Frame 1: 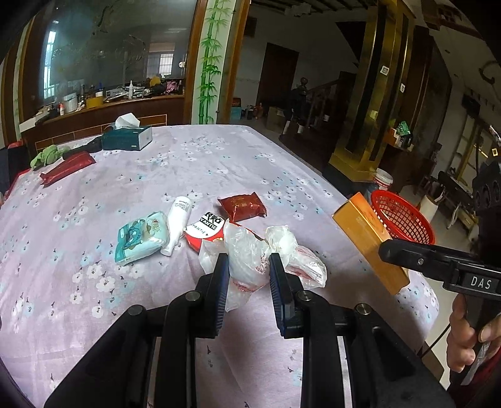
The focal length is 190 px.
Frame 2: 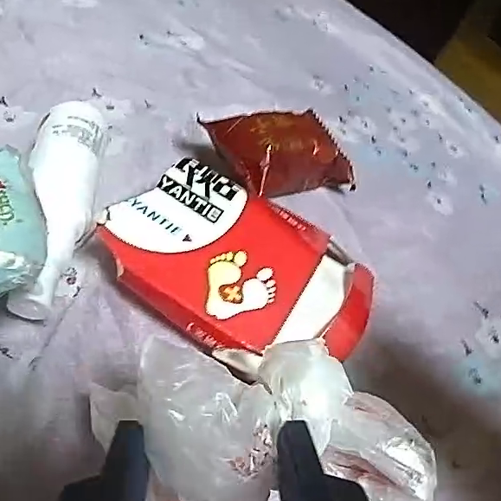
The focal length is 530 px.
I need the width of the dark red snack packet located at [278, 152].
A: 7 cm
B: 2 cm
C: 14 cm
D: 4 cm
D
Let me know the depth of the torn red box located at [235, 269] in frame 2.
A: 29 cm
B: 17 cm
B
